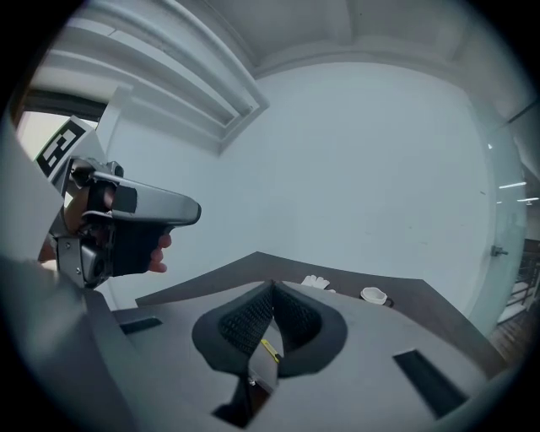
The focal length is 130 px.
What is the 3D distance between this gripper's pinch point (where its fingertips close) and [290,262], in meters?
0.78

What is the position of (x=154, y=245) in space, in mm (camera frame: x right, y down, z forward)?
(-124, 30, 106)

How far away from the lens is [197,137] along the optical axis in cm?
100.9

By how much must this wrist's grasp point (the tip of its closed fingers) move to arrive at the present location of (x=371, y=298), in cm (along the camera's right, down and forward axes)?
(39.6, 26.2, 26.4)

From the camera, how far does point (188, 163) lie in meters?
0.98

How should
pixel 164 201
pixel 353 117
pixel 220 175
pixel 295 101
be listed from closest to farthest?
pixel 164 201 → pixel 353 117 → pixel 295 101 → pixel 220 175

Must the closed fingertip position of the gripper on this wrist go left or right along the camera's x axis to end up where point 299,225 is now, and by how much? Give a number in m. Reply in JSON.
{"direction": "right", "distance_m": 0.204}

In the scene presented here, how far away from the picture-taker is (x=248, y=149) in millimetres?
1101

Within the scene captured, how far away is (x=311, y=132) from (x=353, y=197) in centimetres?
59.5

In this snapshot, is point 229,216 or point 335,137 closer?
point 335,137

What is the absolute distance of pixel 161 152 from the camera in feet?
2.49

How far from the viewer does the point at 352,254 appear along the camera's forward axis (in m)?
0.75

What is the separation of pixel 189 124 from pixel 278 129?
837 millimetres

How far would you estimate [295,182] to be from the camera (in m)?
0.92

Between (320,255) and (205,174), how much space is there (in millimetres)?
1243

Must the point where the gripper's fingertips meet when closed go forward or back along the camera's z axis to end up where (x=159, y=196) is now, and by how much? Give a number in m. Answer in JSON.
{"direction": "back", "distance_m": 0.021}

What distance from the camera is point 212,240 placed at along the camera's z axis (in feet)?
3.42

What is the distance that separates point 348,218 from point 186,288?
97.0 centimetres

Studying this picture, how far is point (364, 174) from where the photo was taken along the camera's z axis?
725 millimetres

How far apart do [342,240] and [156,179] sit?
55.83 inches

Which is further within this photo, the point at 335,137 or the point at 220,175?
the point at 220,175

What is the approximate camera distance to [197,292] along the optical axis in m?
0.43

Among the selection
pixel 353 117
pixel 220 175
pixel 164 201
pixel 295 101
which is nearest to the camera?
pixel 164 201

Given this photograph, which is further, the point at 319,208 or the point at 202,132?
the point at 202,132

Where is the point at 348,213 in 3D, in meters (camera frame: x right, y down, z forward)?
(0.504, -0.028, 0.770)

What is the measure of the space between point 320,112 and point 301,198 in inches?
29.42

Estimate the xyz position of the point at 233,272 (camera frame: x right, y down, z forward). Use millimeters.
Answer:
(-204, 297, 632)
